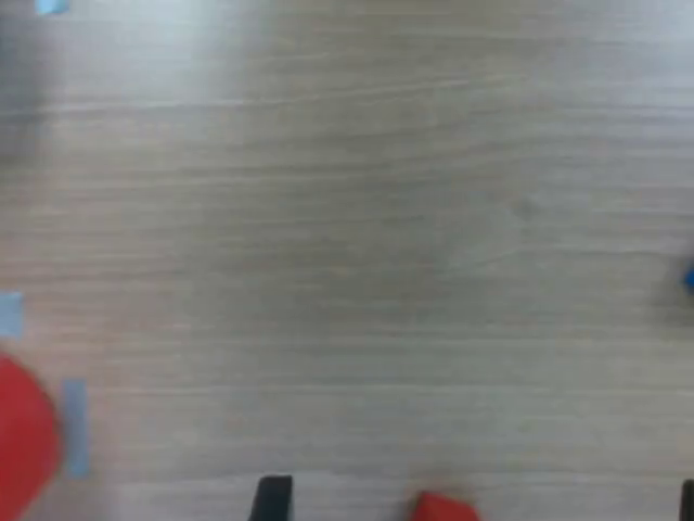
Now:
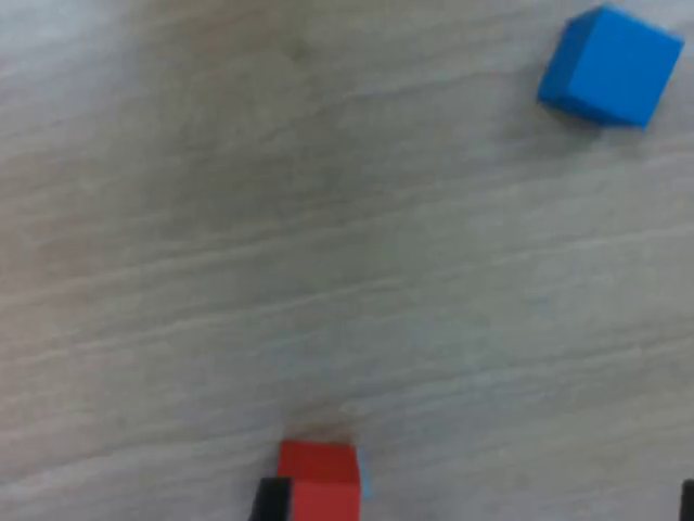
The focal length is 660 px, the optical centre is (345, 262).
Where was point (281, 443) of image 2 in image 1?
[420, 492]
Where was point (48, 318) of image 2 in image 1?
[277, 358]
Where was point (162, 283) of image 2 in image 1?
[369, 351]
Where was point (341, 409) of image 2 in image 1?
[474, 477]
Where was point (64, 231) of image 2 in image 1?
[310, 297]
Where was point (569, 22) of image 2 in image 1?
out of view
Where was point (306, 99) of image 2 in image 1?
[516, 243]
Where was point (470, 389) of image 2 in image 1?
[574, 483]
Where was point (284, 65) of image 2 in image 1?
[508, 215]
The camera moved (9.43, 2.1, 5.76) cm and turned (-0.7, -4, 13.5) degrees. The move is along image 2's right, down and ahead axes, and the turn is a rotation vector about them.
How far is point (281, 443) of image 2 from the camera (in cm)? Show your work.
Match in image 1: (420, 492)
Lens distortion: small
With the camera's turn undone = (420, 492) rotated by (0.7, 4, -13.5) degrees = (518, 457)
Parallax in x = 518 - 281 = 237 px
Pixels from centre = 518 - 345 = 173 px
Depth = (focal length × move right - pixels from centre × move ahead) / parallax = (660 × 9.43 - 173 × 5.76) / 237 = (6223.8 - 996.48) / 237 = 5227.32 / 237 = 22.1 cm
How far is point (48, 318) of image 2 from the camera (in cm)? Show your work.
Match in image 1: (277, 358)
Lens distortion: small
With the camera's turn undone = (277, 358) rotated by (0.7, 4, -13.5) degrees = (346, 357)
Parallax in x = 346 - 48 = 298 px
Pixels from centre = 346 - 345 = 1 px
Depth = (focal length × move right - pixels from centre × move ahead) / parallax = (660 × 9.43 - 1 × 5.76) / 298 = (6223.8 - 5.76) / 298 = 6218.04 / 298 = 20.9 cm
